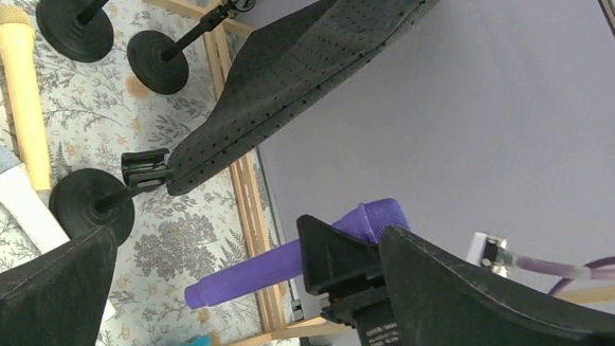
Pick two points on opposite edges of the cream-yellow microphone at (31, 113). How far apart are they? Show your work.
Physical size ≈ 23.2 cm
Edges: (6, 5), (49, 188)
Size in the image = √((49 - 6)² + (188 - 5)²) = 188 px
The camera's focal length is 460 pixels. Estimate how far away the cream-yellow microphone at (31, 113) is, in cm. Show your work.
Distance = focal length × physical size / size in the image = 460 × 23.2 / 188 = 56.8 cm
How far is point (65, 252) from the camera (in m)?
0.115
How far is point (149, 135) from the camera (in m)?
0.699
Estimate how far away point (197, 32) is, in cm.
68.7
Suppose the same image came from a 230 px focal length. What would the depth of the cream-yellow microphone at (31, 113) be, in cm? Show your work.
Distance = focal length × physical size / size in the image = 230 × 23.2 / 188 = 28.4 cm
